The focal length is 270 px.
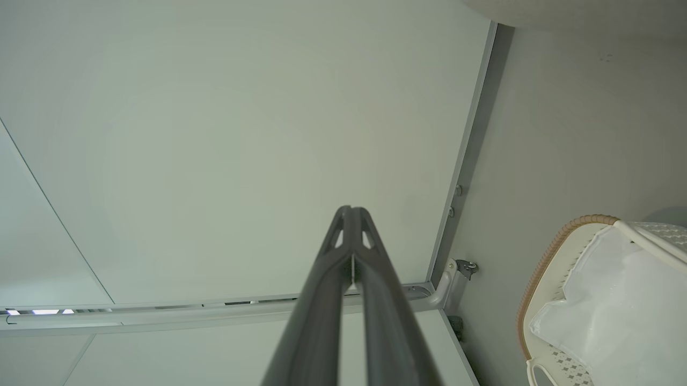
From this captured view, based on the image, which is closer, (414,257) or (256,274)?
(256,274)

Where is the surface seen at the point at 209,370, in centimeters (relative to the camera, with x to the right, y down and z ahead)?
(-33.9, 45.5, 65.6)

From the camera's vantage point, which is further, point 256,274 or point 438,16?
point 256,274

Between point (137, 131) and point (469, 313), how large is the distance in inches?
42.82

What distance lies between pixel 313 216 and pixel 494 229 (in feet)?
1.685

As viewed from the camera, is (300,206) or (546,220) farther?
(300,206)

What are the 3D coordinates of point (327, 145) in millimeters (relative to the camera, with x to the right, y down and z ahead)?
(-42, -125, 704)

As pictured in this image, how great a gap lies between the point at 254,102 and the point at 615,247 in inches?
27.63

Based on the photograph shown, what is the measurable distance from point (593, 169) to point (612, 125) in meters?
0.078

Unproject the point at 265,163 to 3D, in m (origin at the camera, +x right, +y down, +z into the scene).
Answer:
(-0.201, -0.073, 0.684)

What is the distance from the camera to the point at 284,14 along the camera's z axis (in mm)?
549

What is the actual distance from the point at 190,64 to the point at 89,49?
7.92 inches

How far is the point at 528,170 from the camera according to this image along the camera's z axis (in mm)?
603

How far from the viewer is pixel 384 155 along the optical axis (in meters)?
0.736

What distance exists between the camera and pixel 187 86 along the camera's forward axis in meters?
0.579

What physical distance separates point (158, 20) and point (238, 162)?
0.329 m

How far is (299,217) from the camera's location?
0.785 metres

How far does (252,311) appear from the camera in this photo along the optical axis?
81.5 cm

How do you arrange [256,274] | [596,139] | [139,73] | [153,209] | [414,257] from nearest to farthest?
[596,139] < [139,73] < [153,209] < [256,274] < [414,257]

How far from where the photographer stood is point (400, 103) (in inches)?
26.38

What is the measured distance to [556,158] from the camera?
0.529 meters

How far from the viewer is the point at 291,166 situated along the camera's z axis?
27.85 inches

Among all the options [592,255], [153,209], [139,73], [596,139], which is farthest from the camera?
[153,209]
